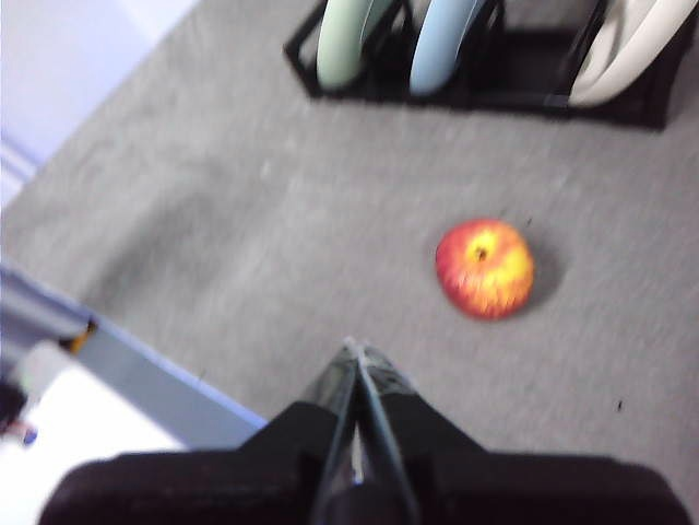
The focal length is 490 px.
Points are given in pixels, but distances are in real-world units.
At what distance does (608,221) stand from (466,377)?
0.172m

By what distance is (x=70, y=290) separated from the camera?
1.988ft

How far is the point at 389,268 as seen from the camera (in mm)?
452

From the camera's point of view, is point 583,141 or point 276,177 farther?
point 276,177

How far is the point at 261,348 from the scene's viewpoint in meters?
0.457

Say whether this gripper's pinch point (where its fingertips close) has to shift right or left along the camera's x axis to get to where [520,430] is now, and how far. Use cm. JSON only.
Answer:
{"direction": "right", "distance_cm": 11.3}

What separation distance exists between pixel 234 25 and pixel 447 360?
2.298 ft

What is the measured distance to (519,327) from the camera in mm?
381

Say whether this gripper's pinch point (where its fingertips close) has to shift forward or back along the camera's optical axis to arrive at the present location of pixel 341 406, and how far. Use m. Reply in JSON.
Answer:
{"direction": "back", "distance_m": 0.038}

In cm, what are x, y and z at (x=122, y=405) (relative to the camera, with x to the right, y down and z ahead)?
(-22.7, 13.9, 47.7)

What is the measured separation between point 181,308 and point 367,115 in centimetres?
30.2

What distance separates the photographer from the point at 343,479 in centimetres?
10.4

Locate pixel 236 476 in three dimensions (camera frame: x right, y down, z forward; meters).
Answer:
(-0.013, 0.024, 0.055)

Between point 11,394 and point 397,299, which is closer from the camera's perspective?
point 397,299

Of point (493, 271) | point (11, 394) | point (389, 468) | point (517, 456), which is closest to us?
point (517, 456)

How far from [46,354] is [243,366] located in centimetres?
26.6

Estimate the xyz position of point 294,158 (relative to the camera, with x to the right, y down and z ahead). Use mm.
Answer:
(-76, -122, 586)

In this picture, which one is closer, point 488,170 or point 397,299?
point 397,299

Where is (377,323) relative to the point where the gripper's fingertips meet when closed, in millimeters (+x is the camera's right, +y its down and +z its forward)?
(17, 28, 294)

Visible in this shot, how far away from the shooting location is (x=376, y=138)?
552 millimetres

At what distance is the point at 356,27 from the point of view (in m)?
0.481

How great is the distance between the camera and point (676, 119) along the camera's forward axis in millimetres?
426

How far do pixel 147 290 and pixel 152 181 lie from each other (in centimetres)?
18.7

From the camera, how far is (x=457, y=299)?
1.190 feet

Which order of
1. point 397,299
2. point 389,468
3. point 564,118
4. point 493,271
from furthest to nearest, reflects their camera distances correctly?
point 564,118 → point 397,299 → point 493,271 → point 389,468

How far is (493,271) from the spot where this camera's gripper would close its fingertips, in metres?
0.230

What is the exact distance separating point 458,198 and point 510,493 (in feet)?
1.404
